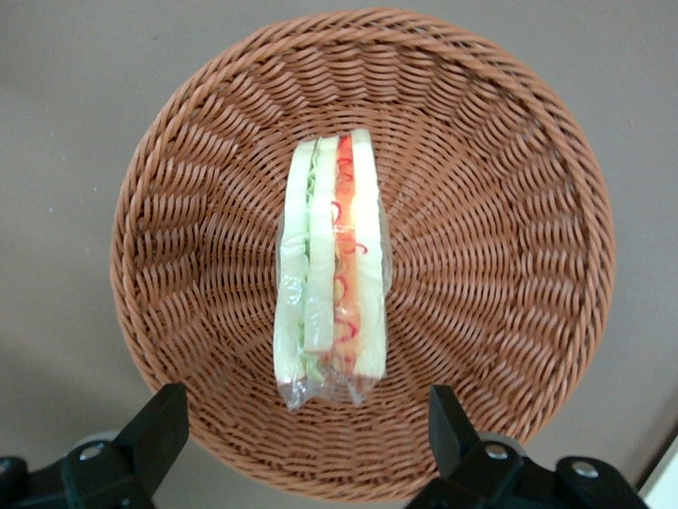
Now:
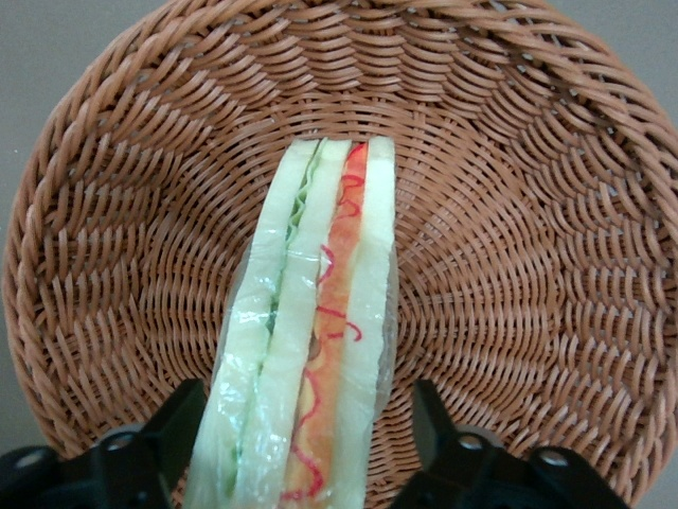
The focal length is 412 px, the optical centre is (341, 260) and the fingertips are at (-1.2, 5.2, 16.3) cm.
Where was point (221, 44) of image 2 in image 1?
[242, 84]
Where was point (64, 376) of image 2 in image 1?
[158, 342]
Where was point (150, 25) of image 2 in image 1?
[197, 79]
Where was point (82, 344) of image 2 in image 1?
[166, 317]
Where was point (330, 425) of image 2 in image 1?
[356, 300]
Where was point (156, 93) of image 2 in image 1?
[201, 125]
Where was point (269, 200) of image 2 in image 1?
[290, 182]
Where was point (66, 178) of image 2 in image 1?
[148, 192]
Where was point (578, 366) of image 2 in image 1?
[536, 273]
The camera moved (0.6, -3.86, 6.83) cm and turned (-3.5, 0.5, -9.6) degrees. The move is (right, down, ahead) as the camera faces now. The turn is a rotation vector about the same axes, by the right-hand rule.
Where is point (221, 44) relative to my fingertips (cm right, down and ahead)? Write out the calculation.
Same point in image 1: (242, 84)
Lens distortion: small
Without the rotation = (242, 84) rotated by (3.5, -0.5, 9.6) degrees = (269, 38)
Shift in x = 269 - 221 = 48 px
Pixels from centre = 269 - 341 = -72 px
Depth = (focal length * move right - pixels from centre * move ahead) / shift = (412 * 0.6 - (-72) * 6.83) / 48 = (247.2 - (-491.76)) / 48 = 738.96 / 48 = 15.4 cm
Right of the camera = (x - centre x) * depth / focal length = (221 - 341) * 15.4 / 412 = -4.5 cm
Down from the camera = (y - centre y) * depth / focal length = (44 - 260) * 15.4 / 412 = -8.1 cm
From the fingertips = (right, down, depth) - fingertips = (-4.5, -8.1, 15.4) - (-1.2, 5.2, 16.3) = (-3.3, -13.3, -0.9) cm
Would closing now pinch that exact spot? no
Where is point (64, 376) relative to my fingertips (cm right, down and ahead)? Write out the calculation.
Same point in image 1: (158, 342)
Lens distortion: small
Without the rotation = (158, 342) rotated by (3.5, -0.5, 9.6) degrees = (146, 285)
Shift in y = 285 - 376 = -91 px
Pixels from centre = 285 - 260 = 25 px
Depth = (focal length * move down - pixels from centre * move ahead) / shift = (412 * (-3.86) - 25 * 6.83) / (-91) = (-1590.32 - 170.75) / (-91) = -1761.07 / (-91) = 19.4 cm
Right of the camera = (x - centre x) * depth / focal length = (64 - 341) * 19.4 / 412 = -13.0 cm
Down from the camera = (y - centre y) * depth / focal length = (376 - 260) * 19.4 / 412 = 5.5 cm
From the fingertips = (right, down, depth) - fingertips = (-13.0, 5.5, 19.4) - (-1.2, 5.2, 16.3) = (-11.8, 0.3, 3.1) cm
Would closing now pinch that exact spot? no
